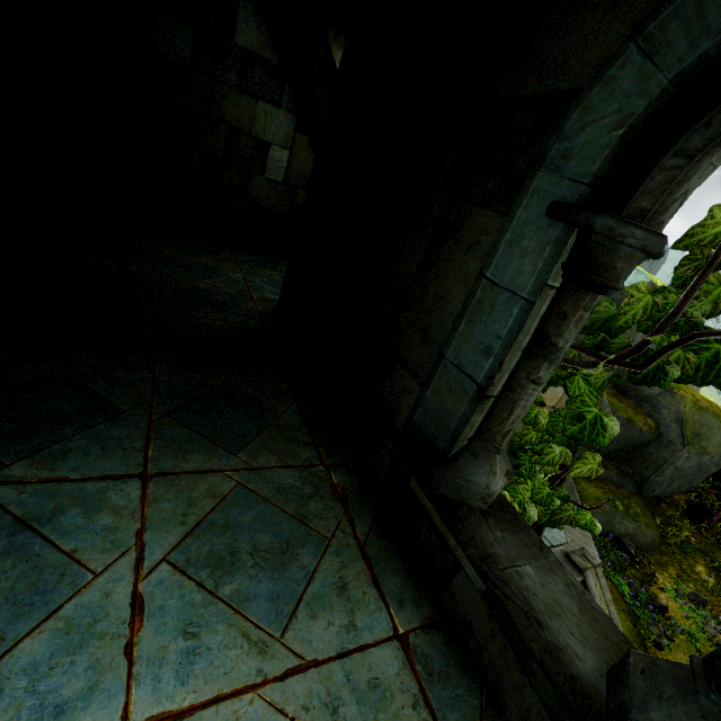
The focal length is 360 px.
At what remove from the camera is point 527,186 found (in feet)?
4.37

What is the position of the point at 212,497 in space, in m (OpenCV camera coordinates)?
(-0.65, 0.60, 1.59)

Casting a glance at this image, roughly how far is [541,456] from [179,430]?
180 centimetres

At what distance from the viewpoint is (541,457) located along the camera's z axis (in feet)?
5.59

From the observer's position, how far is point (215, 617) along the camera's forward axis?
1.20 meters

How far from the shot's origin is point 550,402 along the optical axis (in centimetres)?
388

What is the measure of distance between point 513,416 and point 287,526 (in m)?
1.08

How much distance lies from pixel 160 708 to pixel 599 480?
14.3 metres

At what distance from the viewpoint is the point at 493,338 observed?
1397 millimetres

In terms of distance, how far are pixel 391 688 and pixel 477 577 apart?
0.47 m

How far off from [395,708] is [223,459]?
1.20 m

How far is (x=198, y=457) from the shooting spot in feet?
5.77

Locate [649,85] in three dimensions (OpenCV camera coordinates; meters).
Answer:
(0.82, -0.78, 1.02)

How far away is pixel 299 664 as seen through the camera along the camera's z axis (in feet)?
3.83

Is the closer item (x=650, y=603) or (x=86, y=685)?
(x=86, y=685)

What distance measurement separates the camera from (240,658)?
44.4 inches

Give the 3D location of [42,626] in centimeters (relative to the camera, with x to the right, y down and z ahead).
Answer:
(-92, 77, 104)

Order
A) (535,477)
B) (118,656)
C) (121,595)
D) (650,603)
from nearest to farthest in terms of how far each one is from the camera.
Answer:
(118,656) → (121,595) → (535,477) → (650,603)

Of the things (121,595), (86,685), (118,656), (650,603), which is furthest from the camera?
(650,603)

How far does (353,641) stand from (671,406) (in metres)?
14.9

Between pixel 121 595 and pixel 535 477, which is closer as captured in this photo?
pixel 121 595

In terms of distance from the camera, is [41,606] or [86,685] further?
[41,606]

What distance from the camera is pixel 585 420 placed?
1453 mm
